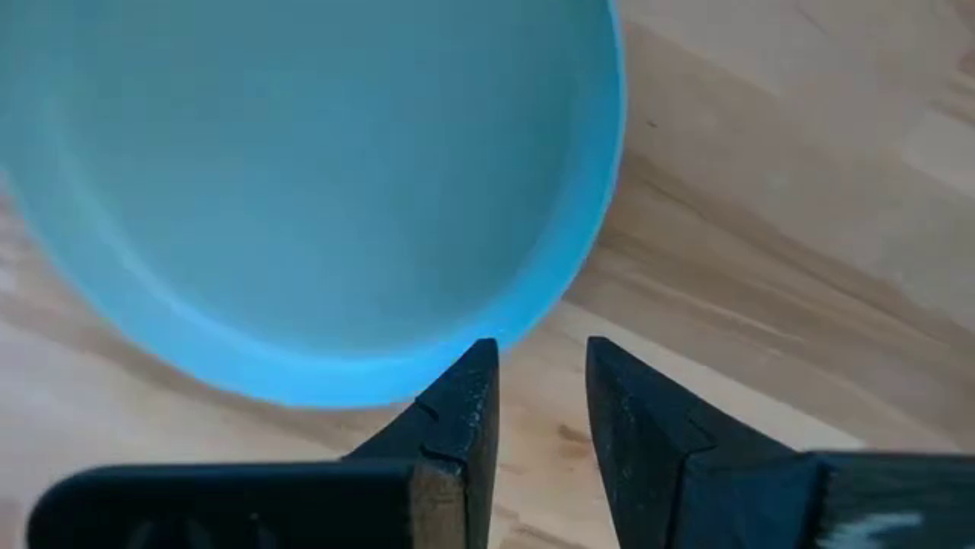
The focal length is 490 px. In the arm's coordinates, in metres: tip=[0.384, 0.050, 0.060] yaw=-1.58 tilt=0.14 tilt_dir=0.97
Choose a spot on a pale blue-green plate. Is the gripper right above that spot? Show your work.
Pale blue-green plate: pixel (305, 185)
Where the gripper would land: (546, 292)
Offset right in the picture ≈ -0.082 m
Offset up in the picture ≈ 0.030 m
Picture right, in the arm's axes = (cos(yaw), sin(yaw)) = (cos(-1.58), sin(-1.58)) = (-0.009, -1.000)
Picture up, in the arm's axes = (-sin(yaw), cos(yaw)) = (1.000, -0.009)
Move = offset right * picture right + offset up * picture up = -0.082 * (-0.009, -1.000) + 0.030 * (1.000, -0.009) = (0.031, 0.082) m
Target = tip + move = (0.384, 0.050) + (0.031, 0.082) = (0.415, 0.132) m
Length of the move = sqrt(0.031^2 + 0.082^2) = 0.088 m
Lined up (within 0.02 m)? 0.088 >= 0.02, so no
